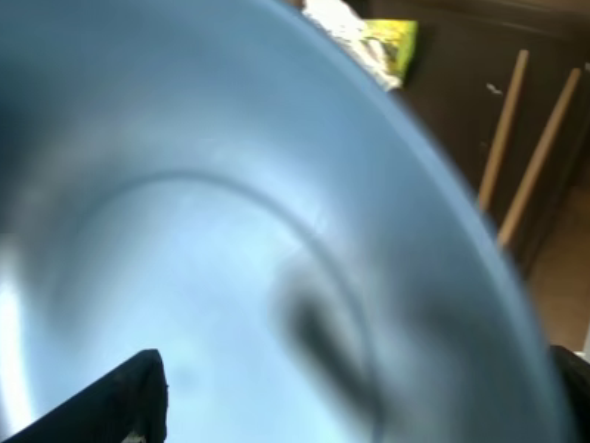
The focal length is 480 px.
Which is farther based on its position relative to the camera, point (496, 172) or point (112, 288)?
point (496, 172)

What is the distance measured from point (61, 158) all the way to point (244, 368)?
0.076 metres

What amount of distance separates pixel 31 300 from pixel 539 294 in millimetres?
303

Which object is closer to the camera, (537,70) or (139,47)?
(139,47)

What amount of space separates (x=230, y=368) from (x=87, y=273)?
5.2cm

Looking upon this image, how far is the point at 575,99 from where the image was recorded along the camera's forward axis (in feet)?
1.092

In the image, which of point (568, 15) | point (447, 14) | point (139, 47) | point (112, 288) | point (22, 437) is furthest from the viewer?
point (447, 14)

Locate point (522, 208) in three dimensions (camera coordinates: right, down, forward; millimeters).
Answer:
(168, -9, 335)

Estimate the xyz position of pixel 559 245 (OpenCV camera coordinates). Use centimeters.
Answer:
(18.9, 1.8, 32.0)

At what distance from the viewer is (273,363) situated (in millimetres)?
122

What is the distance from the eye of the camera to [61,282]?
0.149 metres

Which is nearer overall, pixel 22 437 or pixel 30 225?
pixel 22 437

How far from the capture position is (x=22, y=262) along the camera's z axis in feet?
0.494

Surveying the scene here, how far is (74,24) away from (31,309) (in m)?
0.085

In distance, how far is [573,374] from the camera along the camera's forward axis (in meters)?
0.081

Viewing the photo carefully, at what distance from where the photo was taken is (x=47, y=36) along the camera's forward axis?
0.379 feet

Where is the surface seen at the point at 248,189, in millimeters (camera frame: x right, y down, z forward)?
(-11, -8, 118)

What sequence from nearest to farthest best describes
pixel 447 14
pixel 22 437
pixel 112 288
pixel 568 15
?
pixel 22 437, pixel 112 288, pixel 568 15, pixel 447 14

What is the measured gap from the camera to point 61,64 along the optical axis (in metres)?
0.121

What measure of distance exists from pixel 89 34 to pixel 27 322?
0.088m

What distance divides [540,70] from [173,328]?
1.132 feet

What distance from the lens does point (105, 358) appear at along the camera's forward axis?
14.3 centimetres

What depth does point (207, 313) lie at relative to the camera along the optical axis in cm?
12.9
